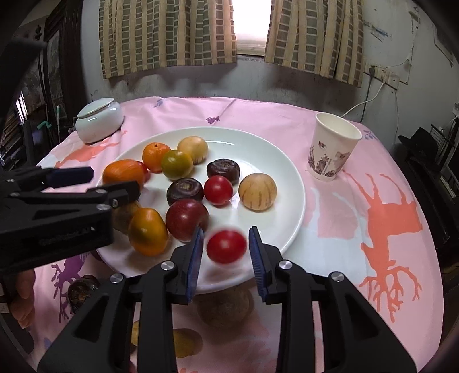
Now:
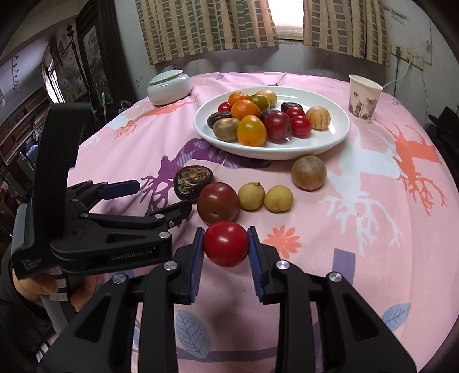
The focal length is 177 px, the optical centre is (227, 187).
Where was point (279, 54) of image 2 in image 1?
[236, 72]
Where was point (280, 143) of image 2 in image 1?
hidden
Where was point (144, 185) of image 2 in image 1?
[53, 277]
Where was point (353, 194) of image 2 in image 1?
hidden
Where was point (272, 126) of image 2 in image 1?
[176, 227]
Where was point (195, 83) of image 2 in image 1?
[129, 112]
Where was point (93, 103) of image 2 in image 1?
[48, 115]
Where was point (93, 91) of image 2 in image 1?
[49, 103]
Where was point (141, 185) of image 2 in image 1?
[52, 275]
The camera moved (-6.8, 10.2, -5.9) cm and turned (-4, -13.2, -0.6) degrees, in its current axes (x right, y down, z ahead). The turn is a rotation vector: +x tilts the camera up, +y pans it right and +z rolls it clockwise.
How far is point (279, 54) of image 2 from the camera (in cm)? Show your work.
In image 1: (236, 72)
Lens distortion: too large to triangulate
Depth by eye ≈ 76.6 cm
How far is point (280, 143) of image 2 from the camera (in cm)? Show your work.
In image 1: hidden, so can't triangulate
Depth by eye ≈ 22.9 cm
